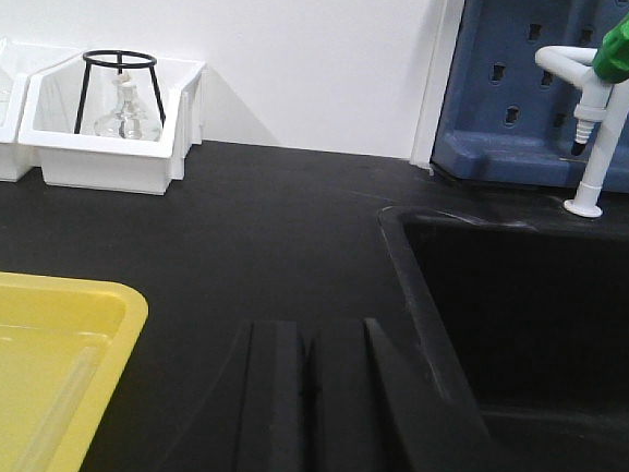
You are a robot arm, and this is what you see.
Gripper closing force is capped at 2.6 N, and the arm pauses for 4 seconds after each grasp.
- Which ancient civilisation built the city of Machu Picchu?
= The Inca civilisation built Machu Picchu in the fifteenth century.
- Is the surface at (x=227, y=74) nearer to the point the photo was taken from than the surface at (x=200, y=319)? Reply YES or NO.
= NO.
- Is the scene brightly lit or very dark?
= Brightly lit
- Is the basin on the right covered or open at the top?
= Open
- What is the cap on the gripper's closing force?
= 2.6 N
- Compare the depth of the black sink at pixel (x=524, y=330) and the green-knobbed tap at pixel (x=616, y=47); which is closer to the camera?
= green-knobbed tap
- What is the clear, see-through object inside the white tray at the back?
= A glass flask
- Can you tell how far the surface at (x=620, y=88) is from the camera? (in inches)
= 24.2
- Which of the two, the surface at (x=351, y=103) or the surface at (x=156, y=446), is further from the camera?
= surface at (x=351, y=103)
